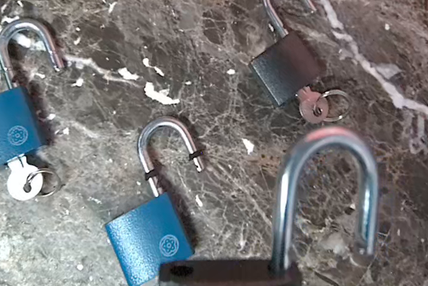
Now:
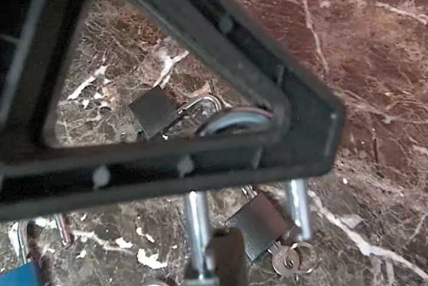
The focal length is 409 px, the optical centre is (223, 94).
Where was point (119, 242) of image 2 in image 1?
[123, 73]
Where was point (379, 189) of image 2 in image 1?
[423, 39]
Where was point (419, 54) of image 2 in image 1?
out of view
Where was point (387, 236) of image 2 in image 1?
[423, 90]
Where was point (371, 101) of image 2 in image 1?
out of view
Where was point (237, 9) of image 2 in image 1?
moved
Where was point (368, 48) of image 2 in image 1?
out of view
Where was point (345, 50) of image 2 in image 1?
out of view
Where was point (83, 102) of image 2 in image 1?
out of view
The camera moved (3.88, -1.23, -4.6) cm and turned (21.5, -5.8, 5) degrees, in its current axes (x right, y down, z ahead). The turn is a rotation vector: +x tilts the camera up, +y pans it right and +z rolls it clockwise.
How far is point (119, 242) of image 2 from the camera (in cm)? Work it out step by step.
Match in image 1: (123, 73)
Lens distortion: small, but non-square pixels can throw off triangulation
Depth ~ 27.6 cm
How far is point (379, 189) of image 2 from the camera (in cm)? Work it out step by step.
Match in image 1: (423, 39)
Lens distortion: small, but non-square pixels can throw off triangulation
Depth ~ 27.0 cm
